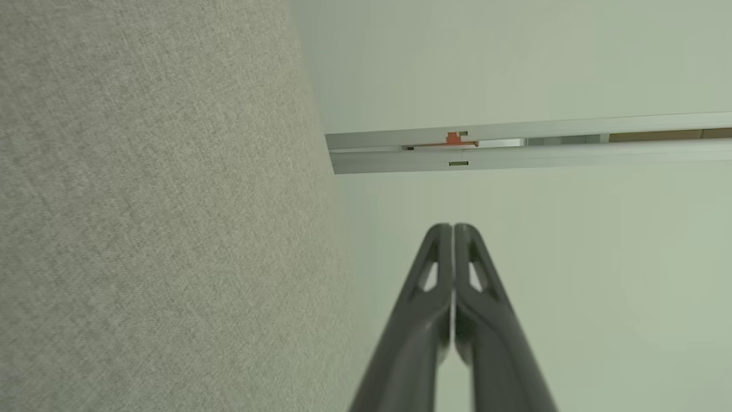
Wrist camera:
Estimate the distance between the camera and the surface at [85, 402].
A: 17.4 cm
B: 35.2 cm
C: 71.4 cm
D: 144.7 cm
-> A
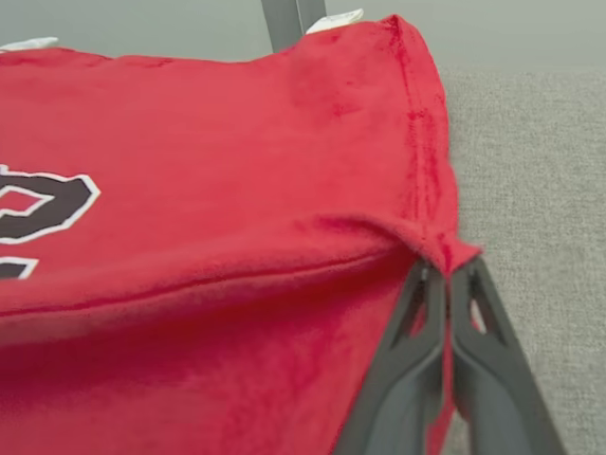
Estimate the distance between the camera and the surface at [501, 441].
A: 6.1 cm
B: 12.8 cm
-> A
